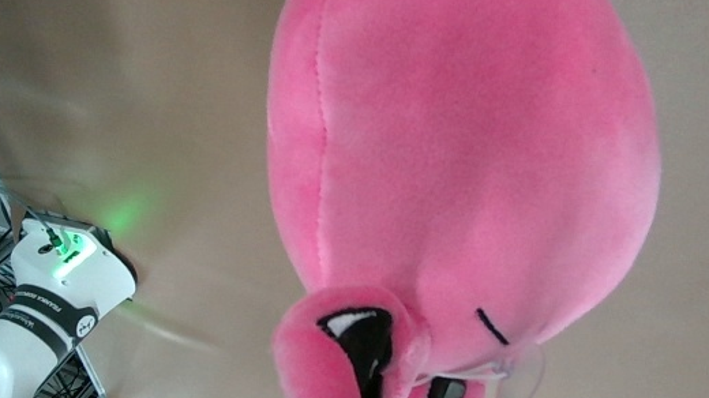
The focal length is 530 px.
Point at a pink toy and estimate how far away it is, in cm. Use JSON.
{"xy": [464, 160], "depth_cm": 15.3}
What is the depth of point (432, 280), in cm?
15.3
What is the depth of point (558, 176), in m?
0.162
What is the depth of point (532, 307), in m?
0.170
